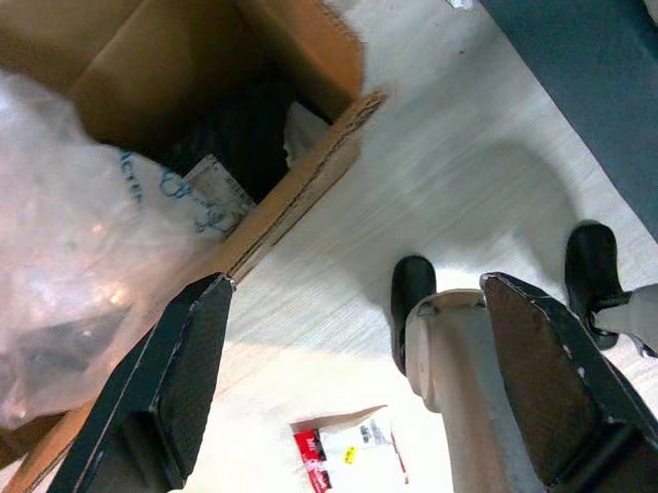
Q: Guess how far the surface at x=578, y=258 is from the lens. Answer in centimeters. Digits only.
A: 60.5
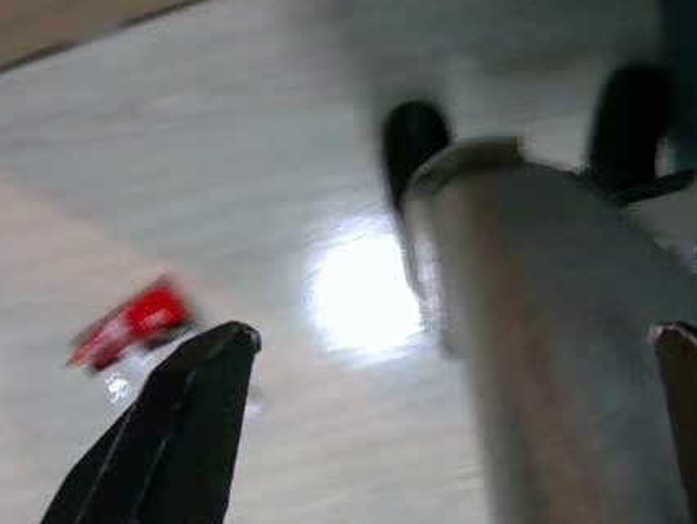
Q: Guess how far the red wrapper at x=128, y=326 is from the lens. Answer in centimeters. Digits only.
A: 62.7
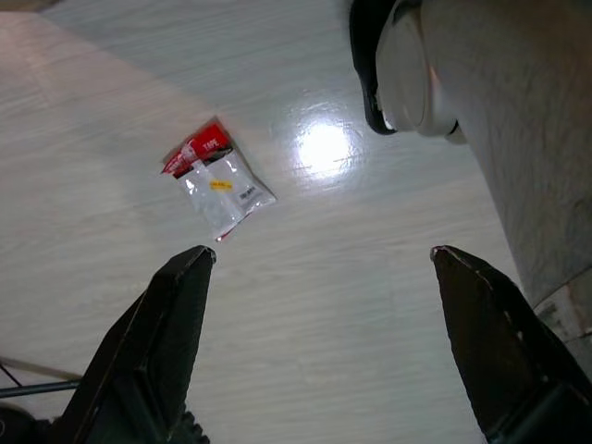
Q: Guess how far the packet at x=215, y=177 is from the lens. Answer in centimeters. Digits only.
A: 59.4
